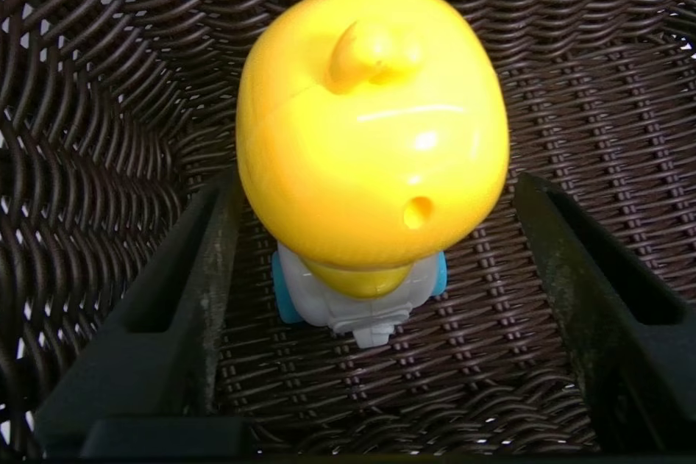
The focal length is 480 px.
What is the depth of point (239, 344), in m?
0.18
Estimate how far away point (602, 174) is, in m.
0.20
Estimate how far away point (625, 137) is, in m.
0.20
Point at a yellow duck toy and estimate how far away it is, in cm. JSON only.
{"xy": [372, 128], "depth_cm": 7.0}
